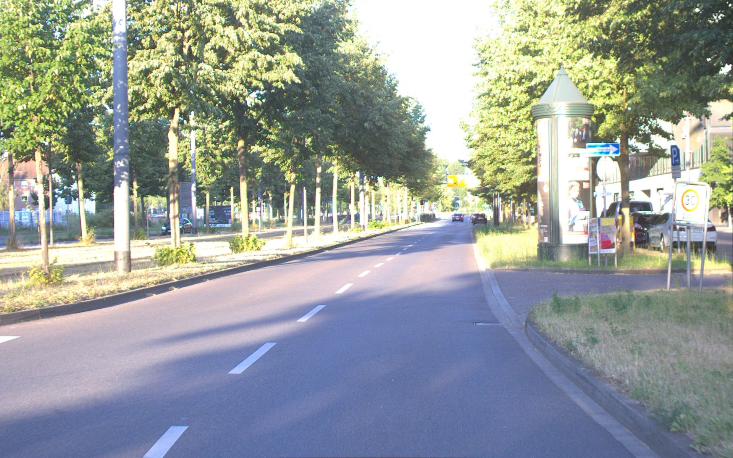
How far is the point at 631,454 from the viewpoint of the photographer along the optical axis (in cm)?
821

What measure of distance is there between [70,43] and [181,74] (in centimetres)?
775

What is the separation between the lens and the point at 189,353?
45.6ft

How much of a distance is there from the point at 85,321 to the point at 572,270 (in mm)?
15517

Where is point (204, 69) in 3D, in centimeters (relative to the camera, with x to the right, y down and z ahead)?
(-384, -371, 3151)

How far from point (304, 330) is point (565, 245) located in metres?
20.1

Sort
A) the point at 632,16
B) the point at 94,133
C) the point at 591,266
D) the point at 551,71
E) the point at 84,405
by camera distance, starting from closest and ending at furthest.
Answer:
the point at 84,405, the point at 632,16, the point at 591,266, the point at 551,71, the point at 94,133

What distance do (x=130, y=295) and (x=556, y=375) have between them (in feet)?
34.4

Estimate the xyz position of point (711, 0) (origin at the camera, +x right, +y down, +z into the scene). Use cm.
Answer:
(511, -328, 1925)

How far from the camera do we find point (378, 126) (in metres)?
60.9

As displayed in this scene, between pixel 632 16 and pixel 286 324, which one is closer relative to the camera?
pixel 286 324

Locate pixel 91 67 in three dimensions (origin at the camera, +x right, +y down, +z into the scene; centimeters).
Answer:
(-478, -273, 2290)

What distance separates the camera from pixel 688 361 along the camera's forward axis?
1138 cm

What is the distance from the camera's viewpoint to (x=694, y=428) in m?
7.87

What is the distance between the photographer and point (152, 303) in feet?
68.8

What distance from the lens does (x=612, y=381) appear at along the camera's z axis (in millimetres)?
10542

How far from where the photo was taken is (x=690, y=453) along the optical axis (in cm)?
748

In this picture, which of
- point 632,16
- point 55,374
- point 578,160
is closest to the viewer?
point 55,374

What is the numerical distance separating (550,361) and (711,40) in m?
7.95

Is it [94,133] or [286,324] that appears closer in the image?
[286,324]

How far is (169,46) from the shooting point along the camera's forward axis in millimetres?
30829

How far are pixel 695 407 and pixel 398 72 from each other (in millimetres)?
63889
